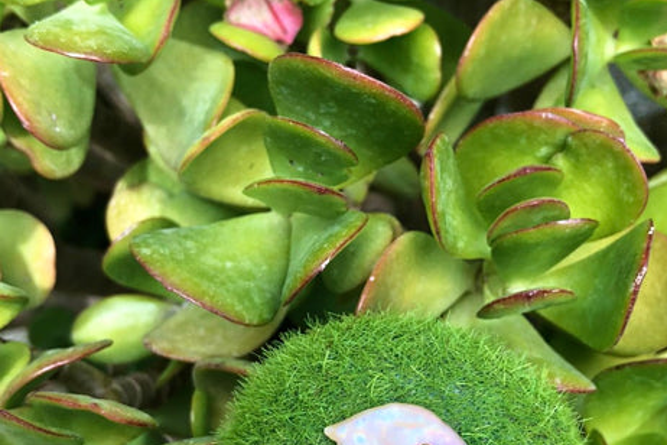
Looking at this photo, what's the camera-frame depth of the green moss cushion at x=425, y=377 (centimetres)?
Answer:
About 29.7 cm.
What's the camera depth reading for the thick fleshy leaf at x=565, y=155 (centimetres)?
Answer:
About 33.0 cm.
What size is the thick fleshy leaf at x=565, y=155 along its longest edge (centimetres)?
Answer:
About 4.3 cm.
